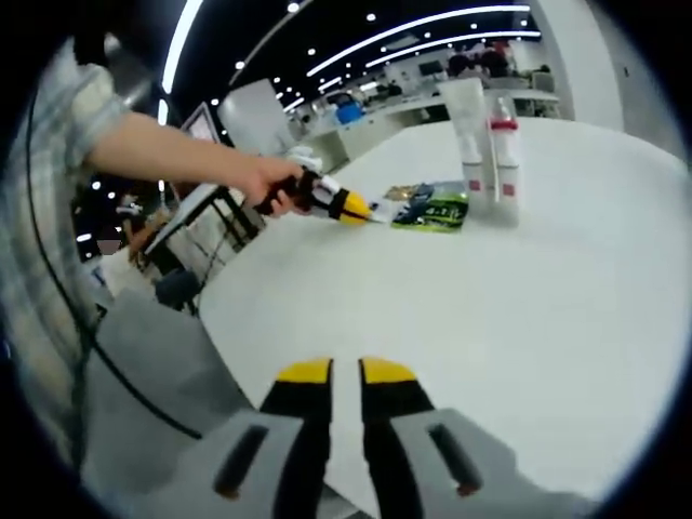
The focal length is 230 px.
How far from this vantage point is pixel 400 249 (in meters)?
0.300

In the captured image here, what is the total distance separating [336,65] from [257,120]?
240.9cm

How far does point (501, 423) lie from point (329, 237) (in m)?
0.371

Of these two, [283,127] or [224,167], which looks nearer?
[224,167]

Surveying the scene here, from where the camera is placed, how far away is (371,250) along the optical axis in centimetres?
32.4

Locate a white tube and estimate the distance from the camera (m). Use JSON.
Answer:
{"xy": [470, 130], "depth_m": 0.214}

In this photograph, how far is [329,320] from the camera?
0.251 metres

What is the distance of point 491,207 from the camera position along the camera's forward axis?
0.252 m

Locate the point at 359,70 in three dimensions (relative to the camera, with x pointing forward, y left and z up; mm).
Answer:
(3998, -305, 4416)

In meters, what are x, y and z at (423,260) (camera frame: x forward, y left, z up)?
(0.265, -0.093, -0.003)

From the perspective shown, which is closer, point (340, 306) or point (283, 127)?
point (340, 306)

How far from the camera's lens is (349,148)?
110.82 inches

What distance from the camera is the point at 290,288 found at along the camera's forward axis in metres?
0.330

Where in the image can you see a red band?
(504, 125)

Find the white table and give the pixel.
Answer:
(542, 323)

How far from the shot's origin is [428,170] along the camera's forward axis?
0.474 meters

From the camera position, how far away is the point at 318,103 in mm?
4399

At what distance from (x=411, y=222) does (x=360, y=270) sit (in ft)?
0.371

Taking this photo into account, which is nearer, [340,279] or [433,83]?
[340,279]

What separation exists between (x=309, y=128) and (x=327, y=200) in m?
3.696
